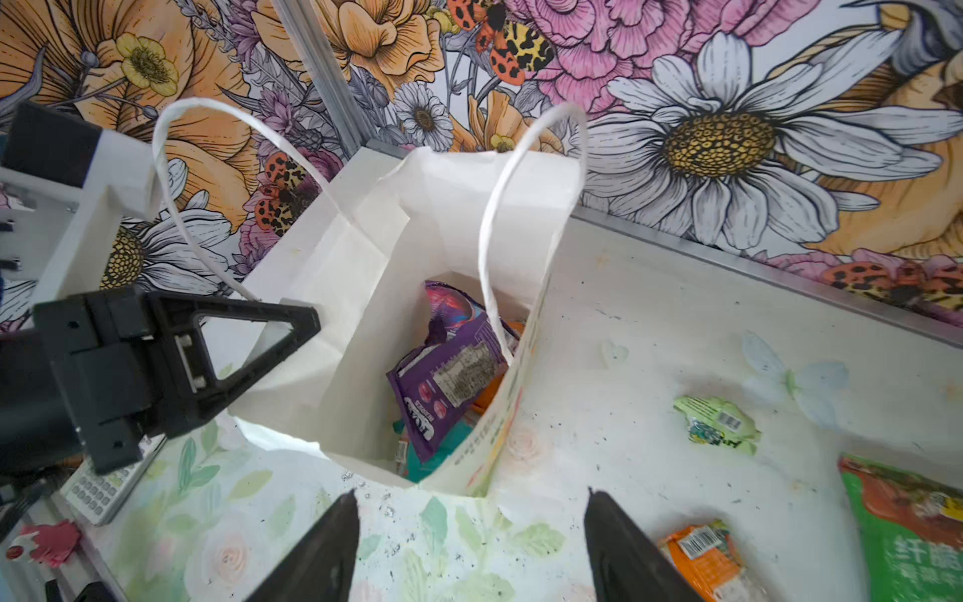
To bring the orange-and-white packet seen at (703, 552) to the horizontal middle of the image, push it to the left.
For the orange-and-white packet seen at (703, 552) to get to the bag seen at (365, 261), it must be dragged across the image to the left.
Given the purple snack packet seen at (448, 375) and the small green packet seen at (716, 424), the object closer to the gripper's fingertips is the purple snack packet.
